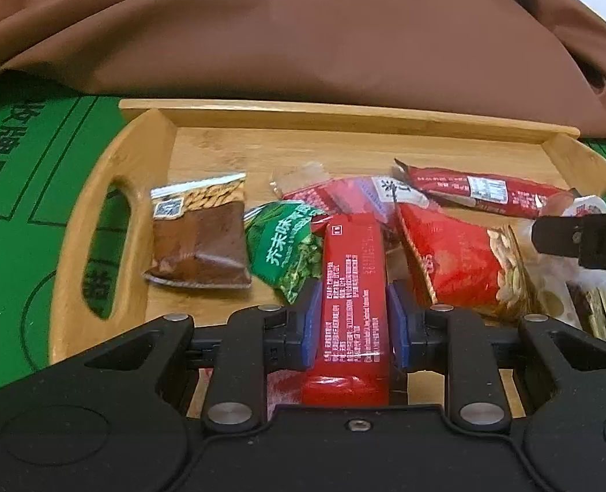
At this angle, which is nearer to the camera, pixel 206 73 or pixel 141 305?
pixel 141 305

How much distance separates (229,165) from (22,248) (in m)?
0.142

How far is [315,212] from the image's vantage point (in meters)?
0.206

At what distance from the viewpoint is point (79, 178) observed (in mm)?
258

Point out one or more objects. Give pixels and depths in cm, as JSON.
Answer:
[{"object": "red bar", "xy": [351, 281], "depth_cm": 16.0}]

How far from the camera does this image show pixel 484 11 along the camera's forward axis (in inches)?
14.70

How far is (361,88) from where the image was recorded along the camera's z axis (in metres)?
0.306

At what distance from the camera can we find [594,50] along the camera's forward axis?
38.5 cm

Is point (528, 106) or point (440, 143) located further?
point (528, 106)

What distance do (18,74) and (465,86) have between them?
41.0 centimetres

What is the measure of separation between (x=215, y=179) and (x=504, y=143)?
0.230 m

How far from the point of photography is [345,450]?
0.188 ft

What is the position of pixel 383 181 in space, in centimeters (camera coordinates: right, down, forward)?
(4.3, -3.4, 22.5)

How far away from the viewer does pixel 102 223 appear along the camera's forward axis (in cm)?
23.5

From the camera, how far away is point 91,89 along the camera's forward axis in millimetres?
307

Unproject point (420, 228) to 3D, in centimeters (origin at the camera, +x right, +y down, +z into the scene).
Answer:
(5.4, -0.8, 19.3)

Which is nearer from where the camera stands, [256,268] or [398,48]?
[256,268]

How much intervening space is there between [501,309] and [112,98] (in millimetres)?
318
